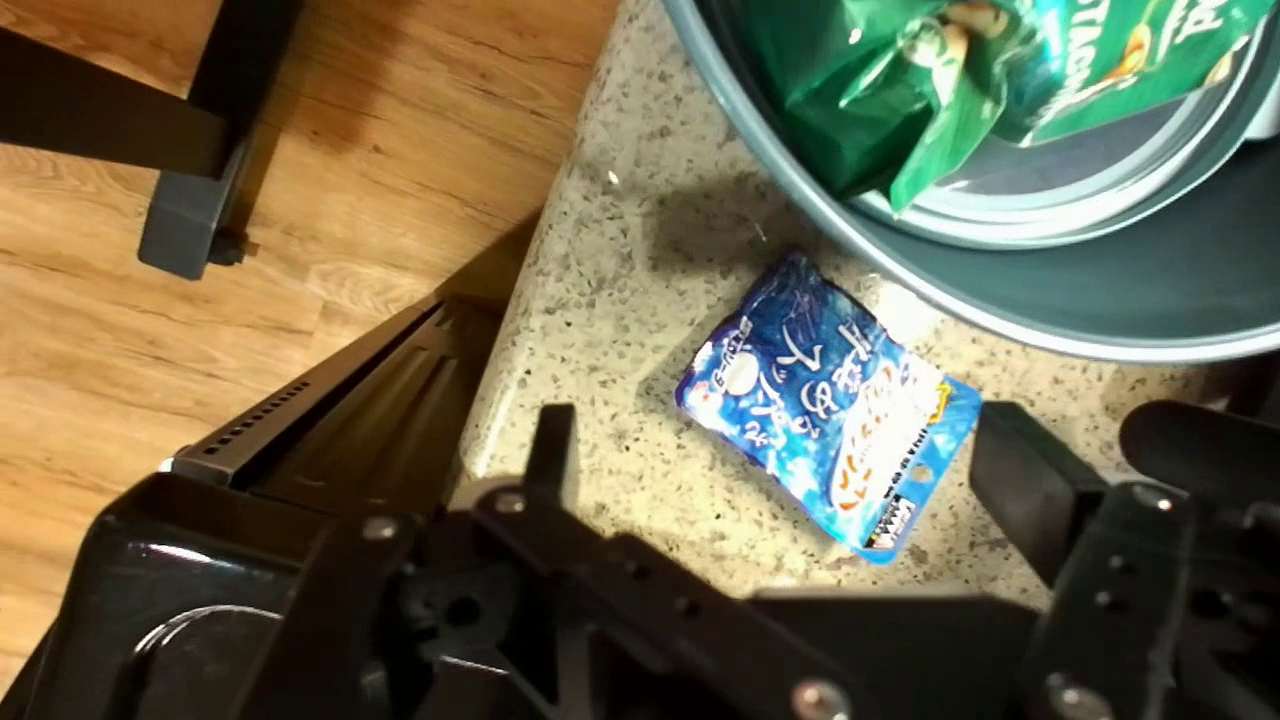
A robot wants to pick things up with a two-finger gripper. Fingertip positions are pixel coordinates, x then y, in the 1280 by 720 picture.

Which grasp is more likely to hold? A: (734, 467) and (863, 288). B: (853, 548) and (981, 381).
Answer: A

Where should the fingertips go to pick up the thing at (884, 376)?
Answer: [[758, 489], [889, 315]]

